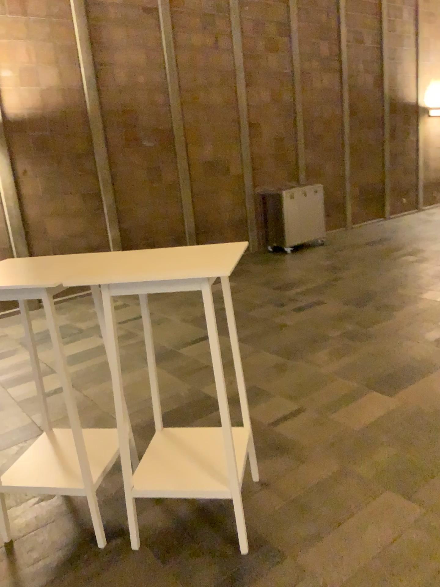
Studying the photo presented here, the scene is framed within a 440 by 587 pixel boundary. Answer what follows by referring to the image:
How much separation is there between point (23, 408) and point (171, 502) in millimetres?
1515

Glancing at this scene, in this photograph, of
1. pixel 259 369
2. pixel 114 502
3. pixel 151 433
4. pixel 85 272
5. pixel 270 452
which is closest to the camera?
pixel 85 272

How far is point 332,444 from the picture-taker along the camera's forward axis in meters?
2.64

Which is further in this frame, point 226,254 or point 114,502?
point 114,502

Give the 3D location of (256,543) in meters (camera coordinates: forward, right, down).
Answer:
(2.02, 0.15, 1.04)

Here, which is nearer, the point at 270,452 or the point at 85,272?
the point at 85,272

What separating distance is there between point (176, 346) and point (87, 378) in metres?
0.89

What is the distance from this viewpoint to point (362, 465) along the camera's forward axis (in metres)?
2.44

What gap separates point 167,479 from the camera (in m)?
2.00

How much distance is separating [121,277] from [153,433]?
1233mm

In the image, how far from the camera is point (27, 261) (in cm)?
213

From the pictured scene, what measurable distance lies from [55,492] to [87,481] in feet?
0.85

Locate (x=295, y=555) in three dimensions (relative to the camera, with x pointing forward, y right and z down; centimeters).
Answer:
(194, 30, 104)

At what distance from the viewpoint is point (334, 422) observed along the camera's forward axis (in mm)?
2857

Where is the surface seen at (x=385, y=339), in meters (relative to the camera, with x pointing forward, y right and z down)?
(4.00, 1.34, 0.39)

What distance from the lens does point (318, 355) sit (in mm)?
3822

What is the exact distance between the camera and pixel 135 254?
83.1 inches

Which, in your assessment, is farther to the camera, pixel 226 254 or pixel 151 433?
pixel 151 433

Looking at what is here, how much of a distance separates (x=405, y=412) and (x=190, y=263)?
1.77 metres

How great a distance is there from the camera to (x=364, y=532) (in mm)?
2018

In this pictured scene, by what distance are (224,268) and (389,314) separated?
10.2 ft

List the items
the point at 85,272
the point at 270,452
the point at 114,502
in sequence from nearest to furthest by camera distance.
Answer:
the point at 85,272 → the point at 114,502 → the point at 270,452

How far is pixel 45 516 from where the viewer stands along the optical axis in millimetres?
2322
